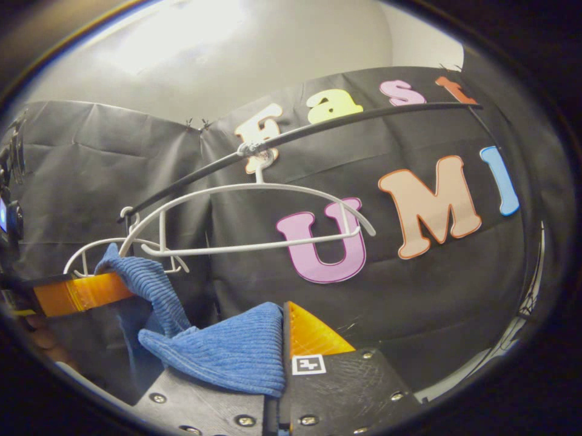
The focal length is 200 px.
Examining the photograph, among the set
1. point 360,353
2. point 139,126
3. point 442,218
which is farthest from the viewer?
point 139,126

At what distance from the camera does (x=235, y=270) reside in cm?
73.3

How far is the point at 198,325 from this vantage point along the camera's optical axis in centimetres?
59.8

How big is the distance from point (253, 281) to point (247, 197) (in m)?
0.381

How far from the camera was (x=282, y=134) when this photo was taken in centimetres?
28.5

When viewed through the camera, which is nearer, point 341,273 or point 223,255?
point 341,273

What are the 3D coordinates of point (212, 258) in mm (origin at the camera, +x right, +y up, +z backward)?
(-336, -197, -772)

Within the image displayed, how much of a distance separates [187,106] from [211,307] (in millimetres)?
1326

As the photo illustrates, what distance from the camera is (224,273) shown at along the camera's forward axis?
0.745 meters

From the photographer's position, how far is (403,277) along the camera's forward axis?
1.697 ft

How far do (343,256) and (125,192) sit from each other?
83.6cm

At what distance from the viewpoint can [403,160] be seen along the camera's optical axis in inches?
22.22

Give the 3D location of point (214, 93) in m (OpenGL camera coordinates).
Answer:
(-0.621, 1.208, -1.229)

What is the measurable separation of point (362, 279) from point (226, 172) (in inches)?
29.04

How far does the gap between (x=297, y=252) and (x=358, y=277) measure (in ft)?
0.754

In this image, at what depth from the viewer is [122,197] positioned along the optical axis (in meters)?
0.515

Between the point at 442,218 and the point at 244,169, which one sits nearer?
the point at 442,218

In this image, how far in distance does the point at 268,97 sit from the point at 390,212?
2.808 feet

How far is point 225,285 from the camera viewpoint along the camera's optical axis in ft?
2.405

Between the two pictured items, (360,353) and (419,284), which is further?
(419,284)

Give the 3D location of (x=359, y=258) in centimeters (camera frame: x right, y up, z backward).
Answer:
(22.2, -14.5, -58.4)

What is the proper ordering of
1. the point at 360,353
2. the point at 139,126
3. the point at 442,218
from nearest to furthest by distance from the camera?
the point at 360,353 < the point at 442,218 < the point at 139,126

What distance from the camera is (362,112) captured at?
10.11 inches
